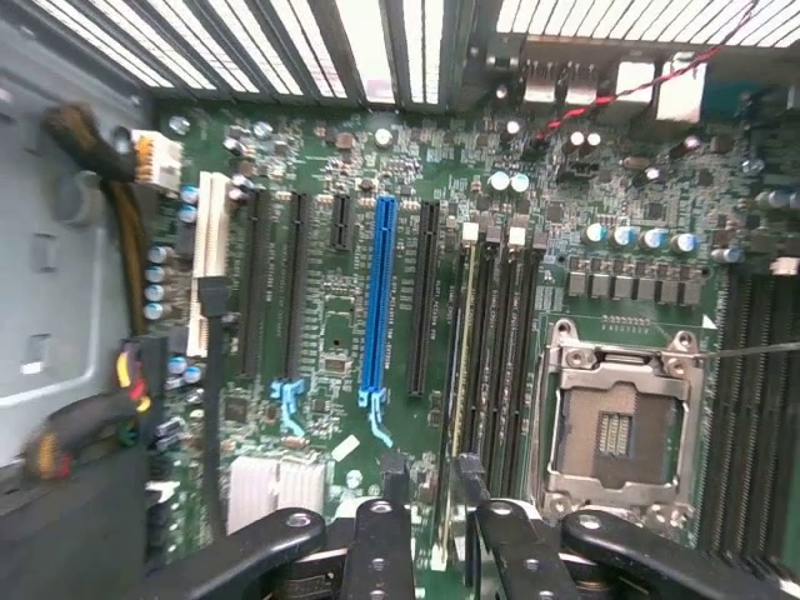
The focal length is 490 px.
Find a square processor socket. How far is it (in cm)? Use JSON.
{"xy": [620, 453], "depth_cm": 23.1}
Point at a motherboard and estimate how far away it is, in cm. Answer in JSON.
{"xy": [456, 284], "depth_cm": 23.4}
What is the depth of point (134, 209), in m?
0.224
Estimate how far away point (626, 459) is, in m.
0.229
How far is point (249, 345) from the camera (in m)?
0.234
